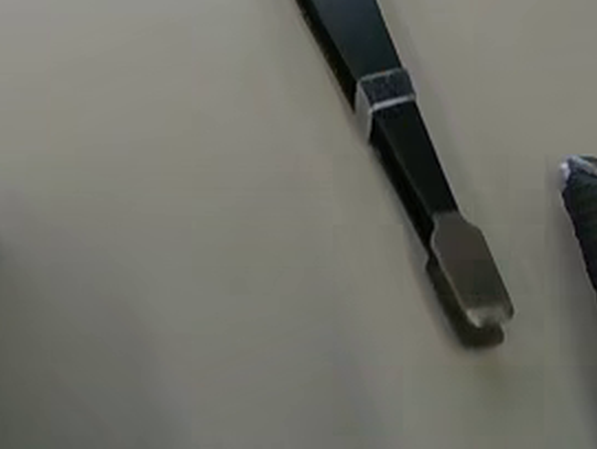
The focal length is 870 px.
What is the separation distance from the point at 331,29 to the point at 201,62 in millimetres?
18

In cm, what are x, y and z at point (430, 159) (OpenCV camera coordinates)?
(1.5, -0.8, 10.3)

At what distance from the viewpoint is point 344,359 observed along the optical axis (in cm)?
9.6

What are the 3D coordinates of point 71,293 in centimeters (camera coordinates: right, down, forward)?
(-2.6, 0.8, 9.9)

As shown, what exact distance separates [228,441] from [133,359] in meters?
0.01

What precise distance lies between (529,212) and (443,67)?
2.3 centimetres

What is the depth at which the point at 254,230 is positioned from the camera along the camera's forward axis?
4.11 inches

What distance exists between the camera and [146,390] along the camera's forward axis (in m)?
0.10

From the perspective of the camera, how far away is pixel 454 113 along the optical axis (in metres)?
0.11

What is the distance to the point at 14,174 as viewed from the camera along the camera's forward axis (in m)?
0.10

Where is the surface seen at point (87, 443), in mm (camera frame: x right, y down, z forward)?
(-21, 22, 88)

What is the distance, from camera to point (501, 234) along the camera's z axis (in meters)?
0.10

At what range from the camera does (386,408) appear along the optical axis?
0.304 ft

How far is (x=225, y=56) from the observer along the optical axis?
0.376ft

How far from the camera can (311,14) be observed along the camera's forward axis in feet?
0.38
